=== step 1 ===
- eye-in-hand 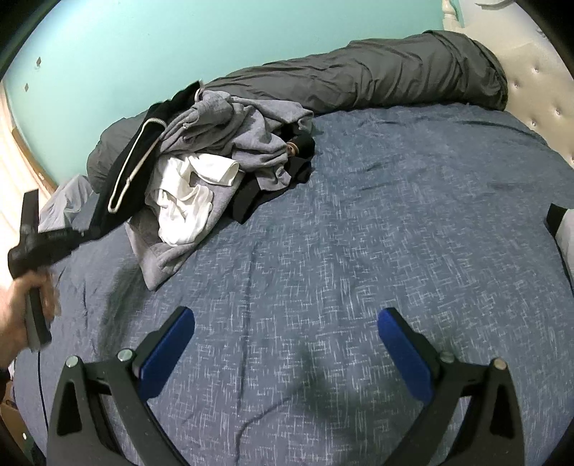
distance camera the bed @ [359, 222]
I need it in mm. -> 299
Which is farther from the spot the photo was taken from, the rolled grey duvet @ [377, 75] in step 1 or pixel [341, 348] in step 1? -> rolled grey duvet @ [377, 75] in step 1
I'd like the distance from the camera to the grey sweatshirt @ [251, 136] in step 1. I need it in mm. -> 357
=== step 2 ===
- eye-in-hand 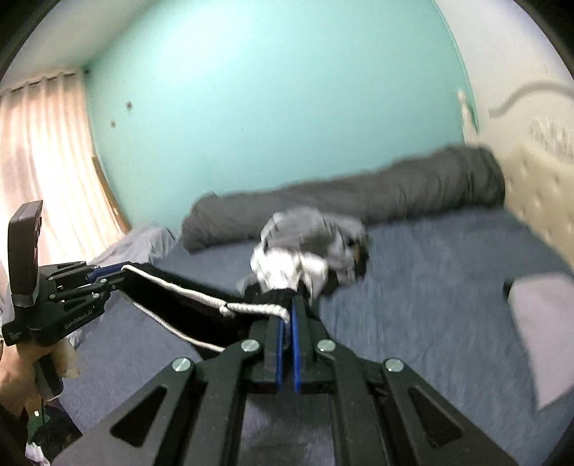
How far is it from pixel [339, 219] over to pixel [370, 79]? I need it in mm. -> 817
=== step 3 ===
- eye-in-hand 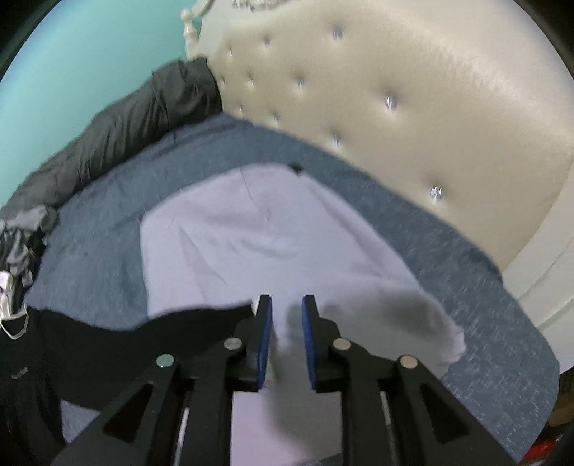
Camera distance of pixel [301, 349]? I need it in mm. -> 144
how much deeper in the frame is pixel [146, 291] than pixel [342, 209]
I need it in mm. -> 53
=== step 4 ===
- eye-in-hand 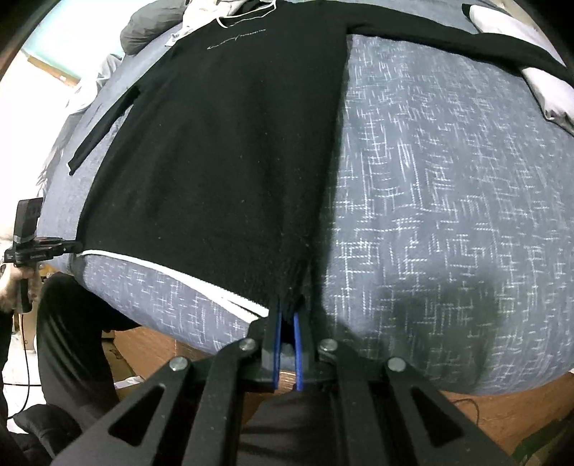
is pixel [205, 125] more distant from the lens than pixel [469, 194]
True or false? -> True
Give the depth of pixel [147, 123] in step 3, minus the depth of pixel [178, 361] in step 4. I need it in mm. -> 505
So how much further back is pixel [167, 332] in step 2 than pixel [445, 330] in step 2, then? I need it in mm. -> 273
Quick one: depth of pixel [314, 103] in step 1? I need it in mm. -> 540
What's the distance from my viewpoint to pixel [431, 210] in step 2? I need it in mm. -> 828
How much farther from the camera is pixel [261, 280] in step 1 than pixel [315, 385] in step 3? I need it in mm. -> 215
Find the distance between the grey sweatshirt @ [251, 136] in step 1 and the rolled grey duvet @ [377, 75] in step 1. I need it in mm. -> 459
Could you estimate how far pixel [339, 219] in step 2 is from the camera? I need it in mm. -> 855
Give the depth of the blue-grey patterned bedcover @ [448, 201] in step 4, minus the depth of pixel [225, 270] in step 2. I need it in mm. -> -868
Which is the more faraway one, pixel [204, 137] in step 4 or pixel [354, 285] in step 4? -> pixel [204, 137] in step 4
